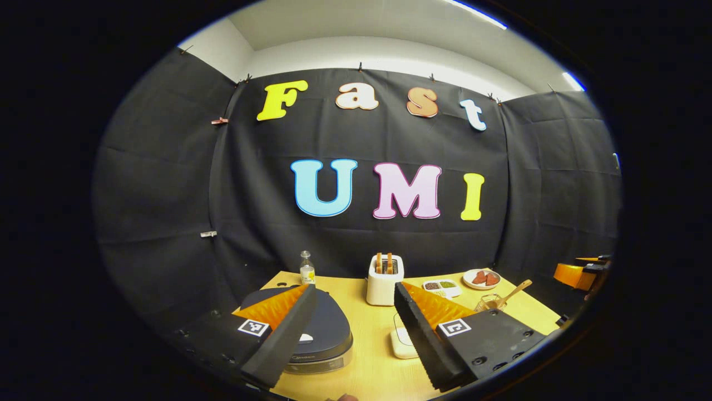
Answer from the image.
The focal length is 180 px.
**Question:** Depth to point <339, 247>, please. A rough figure will do.
**Answer:** Approximately 88 cm

**Question:** camera to point <289, 249> distance pls
A rough figure will do.
**Answer:** Approximately 88 cm

**Question:** Estimate depth: point <324, 208>. A rough figure will do.
**Answer:** Approximately 88 cm

**Question:** Point <391, 196> closer than 200 cm to the lens? (Y/N)
**Answer:** Y

